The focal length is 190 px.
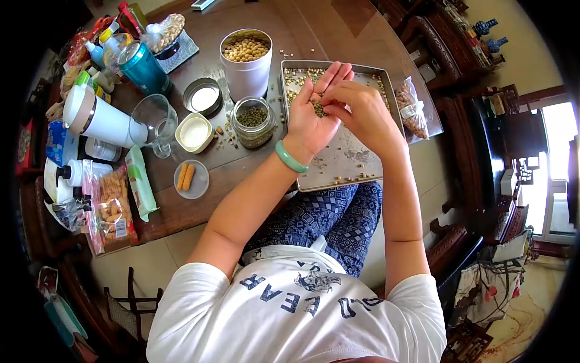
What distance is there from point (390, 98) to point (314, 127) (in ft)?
0.937

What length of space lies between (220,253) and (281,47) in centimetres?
46.9

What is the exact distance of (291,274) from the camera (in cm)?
27.2

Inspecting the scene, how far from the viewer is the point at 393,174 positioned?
0.845 ft

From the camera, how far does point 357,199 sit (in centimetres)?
55.1

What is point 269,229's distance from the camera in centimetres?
51.0

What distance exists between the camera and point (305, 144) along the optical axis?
11.01 inches

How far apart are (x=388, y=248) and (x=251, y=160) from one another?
337 mm

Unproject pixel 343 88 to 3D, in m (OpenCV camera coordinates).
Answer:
(0.062, -0.128, 0.230)

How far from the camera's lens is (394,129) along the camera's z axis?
0.745 ft

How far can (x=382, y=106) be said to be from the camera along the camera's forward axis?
0.218m

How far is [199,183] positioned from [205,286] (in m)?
0.207

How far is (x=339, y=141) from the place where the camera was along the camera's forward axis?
1.285 feet

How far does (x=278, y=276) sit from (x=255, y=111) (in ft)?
0.952

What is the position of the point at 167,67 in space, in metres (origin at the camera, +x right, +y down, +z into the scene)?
(-0.321, -0.278, 0.304)

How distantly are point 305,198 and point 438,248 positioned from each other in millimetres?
984

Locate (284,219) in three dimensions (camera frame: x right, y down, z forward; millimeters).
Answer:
(-39, 105, 505)

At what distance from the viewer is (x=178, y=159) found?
13.61 inches
